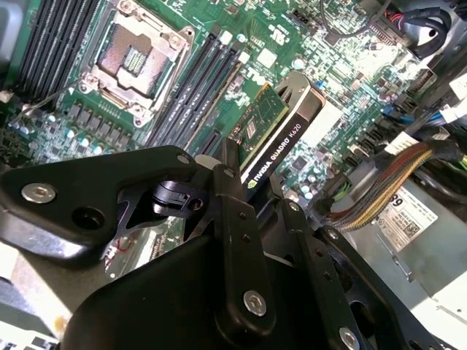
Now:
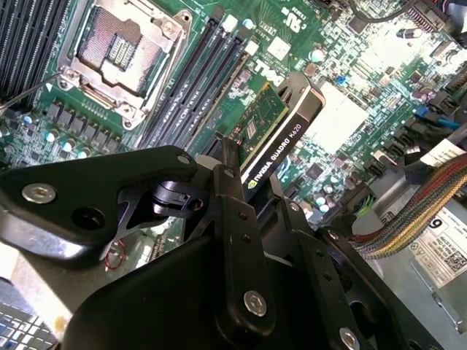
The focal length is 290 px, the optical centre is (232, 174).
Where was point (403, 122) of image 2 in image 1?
[373, 119]
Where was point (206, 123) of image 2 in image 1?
[206, 121]
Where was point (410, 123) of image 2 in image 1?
[378, 120]
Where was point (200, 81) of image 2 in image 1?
[201, 85]
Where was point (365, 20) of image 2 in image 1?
[338, 35]
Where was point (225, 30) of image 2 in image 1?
[222, 43]
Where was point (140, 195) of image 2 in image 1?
on the gripper
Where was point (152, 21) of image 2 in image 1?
[161, 35]
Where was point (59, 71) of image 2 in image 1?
[81, 77]
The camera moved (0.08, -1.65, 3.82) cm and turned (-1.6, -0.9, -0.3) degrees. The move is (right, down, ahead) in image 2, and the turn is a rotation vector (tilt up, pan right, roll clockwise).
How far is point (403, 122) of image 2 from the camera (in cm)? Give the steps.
Same point in image 1: (373, 119)
Lens distortion: small
Without the rotation = (373, 119) rotated by (1.6, 0.9, 0.3) degrees = (380, 111)
Parallax in x = 380 − 403 = -23 px
Pixels from centre = 380 − 232 = 148 px
Depth = (focal length × move right − pixels from centre × move ahead) ÷ parallax = (290 × 0.08 − 148 × 3.82) ÷ (-23) = (23.2 − 565.36) ÷ (-23) = -542.16 ÷ (-23) = 23.6 cm
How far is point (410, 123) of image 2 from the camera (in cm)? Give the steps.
Same point in image 1: (378, 120)
Lens distortion: small
Without the rotation = (378, 120) rotated by (1.6, 0.9, 0.3) degrees = (385, 112)
Parallax in x = 385 − 410 = -25 px
Pixels from centre = 385 − 232 = 153 px
Depth = (focal length × move right − pixels from centre × move ahead) ÷ parallax = (290 × 0.08 − 153 × 3.82) ÷ (-25) = (23.2 − 584.46) ÷ (-25) = -561.26 ÷ (-25) = 22.5 cm
